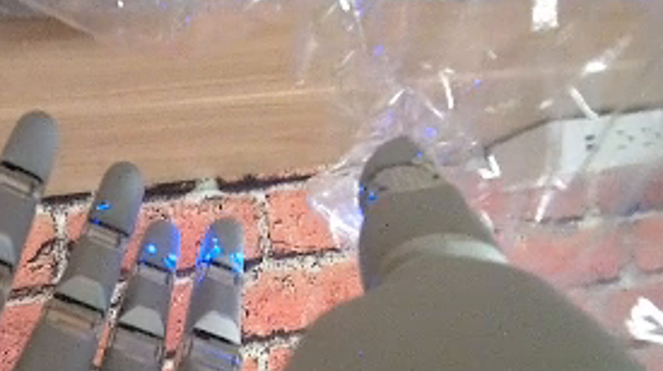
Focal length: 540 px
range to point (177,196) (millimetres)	470
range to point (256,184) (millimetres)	510
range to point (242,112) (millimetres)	349
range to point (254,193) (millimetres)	507
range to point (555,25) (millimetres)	357
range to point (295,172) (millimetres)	532
